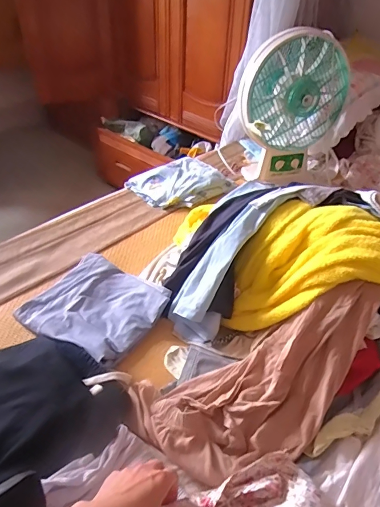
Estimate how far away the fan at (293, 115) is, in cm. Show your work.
Opposite edges: (329, 31), (255, 179)
Physical span ≈ 43.8 cm
Apparent span = sqrt((329 - 255)^2 + (179 - 31)^2) = 165 px
Focal length ≈ 400 px
Distance = focal length * physical span / apparent span = 400 * 43.8 / 165 = 106.2 cm
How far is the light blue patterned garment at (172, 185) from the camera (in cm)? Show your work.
Opposite edges: (124, 184), (235, 186)
Physical span ≈ 31.0 cm
Apparent span = sqrt((235 - 124)^2 + (186 - 184)^2) = 111 px
Distance = focal length * physical span / apparent span = 400 * 31.0 / 111 = 111.7 cm
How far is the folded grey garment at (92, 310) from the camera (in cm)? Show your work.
Opposite edges: (14, 315), (169, 292)
Physical span ≈ 29.3 cm
Apparent span = sqrt((169 - 14)^2 + (315 - 292)^2) = 157 px
Distance = focal length * physical span / apparent span = 400 * 29.3 / 157 = 74.6 cm
